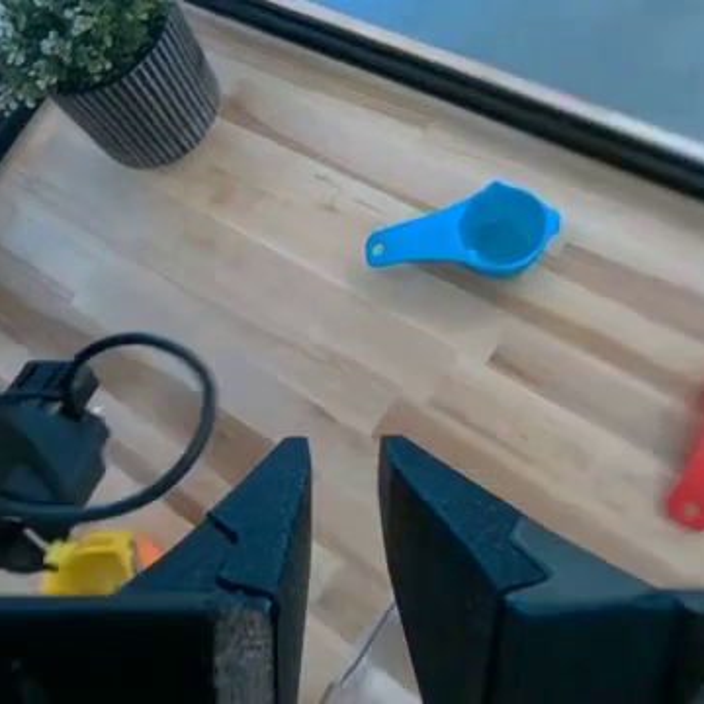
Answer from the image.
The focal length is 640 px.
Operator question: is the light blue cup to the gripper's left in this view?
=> no
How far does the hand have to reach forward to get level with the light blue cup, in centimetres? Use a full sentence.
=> In the gripper's forward direction, the gap from the tips to the light blue cup measures 38.3 cm.
